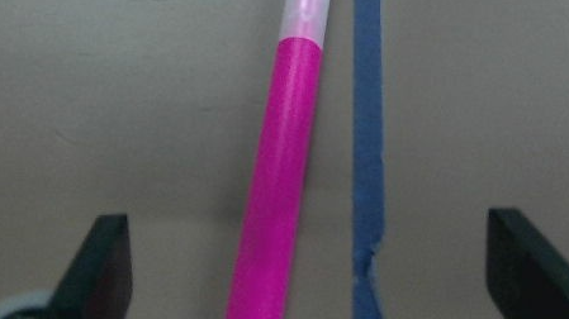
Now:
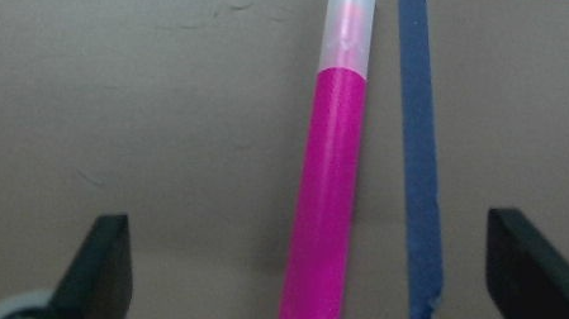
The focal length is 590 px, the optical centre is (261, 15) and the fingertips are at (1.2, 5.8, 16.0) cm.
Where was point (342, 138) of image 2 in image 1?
[299, 102]
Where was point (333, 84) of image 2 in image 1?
[292, 52]
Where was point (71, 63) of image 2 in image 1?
[48, 31]
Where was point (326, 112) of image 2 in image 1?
[284, 78]
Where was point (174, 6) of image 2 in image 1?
out of view
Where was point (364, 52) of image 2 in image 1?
[321, 23]
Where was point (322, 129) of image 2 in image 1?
[280, 94]
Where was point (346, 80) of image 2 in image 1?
[304, 48]
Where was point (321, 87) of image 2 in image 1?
[280, 55]
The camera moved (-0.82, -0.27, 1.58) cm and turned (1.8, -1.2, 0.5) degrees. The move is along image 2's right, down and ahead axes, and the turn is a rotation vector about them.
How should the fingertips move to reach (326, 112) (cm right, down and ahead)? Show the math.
Match in image 1: (284, 78)
Lens distortion: small
Corrected for the turn = (284, 78) rotated by (-1.8, 1.2, -0.5) degrees = (297, 97)
Shift in x = 297 - 326 = -29 px
Pixels from centre = 297 - 261 = 36 px
Depth = (focal length × move right - pixels from centre × move ahead) / shift = (590 × (-0.82) - 36 × 1.58) / (-29) = (-483.8 - 56.88) / (-29) = -540.68 / (-29) = 18.6 cm
Right of the camera = (x - centre x) × depth / focal length = (326 - 261) × 18.6 / 590 = 2.0 cm
Down from the camera = (y - centre y) × depth / focal length = (112 - 15) × 18.6 / 590 = 3.1 cm
Offset = (right, down, depth) - fingertips = (2.0, 3.1, 18.6) - (1.2, 5.8, 16.0) = (0.8, -2.7, 2.6) cm
Between the fingers? no
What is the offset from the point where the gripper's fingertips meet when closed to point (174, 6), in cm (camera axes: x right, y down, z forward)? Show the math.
Match in image 1: out of view, so can't triangulate
Depth ≈ 20.6 cm
Right of the camera = (x - centre x) × depth / focal length = (174 - 261) × 20.6 / 590 = -3.0 cm
Down from the camera = (y - centre y) × depth / focal length = (6 - 15) × 20.6 / 590 = -0.3 cm
Offset = (right, down, depth) - fingertips = (-3.0, -0.3, 20.6) - (1.2, 5.8, 16.0) = (-4.2, -6.1, 4.6) cm
Between the fingers? no
